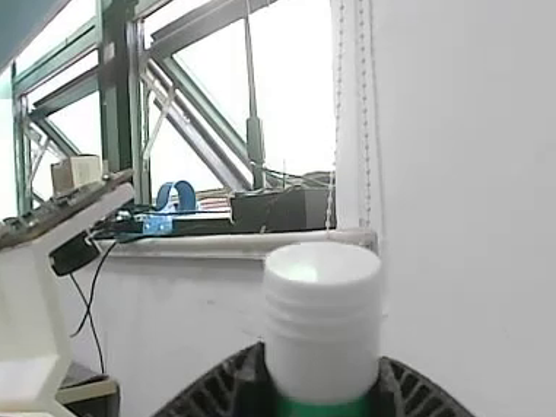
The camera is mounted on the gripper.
* **the spot at (546,70) z distance from camera:** 50.8 centimetres.
* **viewer distance to the spot at (348,368):** 11.3 centimetres.
* **camera-to-spot at (159,344) distance:** 112.7 centimetres.
* **the spot at (542,54) z distance from camera:** 51.3 centimetres.
* **measured depth of the spot at (445,28):** 59.5 centimetres.
* **depth at the spot at (349,362):** 11.2 centimetres.
* **the spot at (553,3) camera range:** 50.6 centimetres.
* **the spot at (159,344) → the spot at (348,368) length:** 105.5 centimetres.
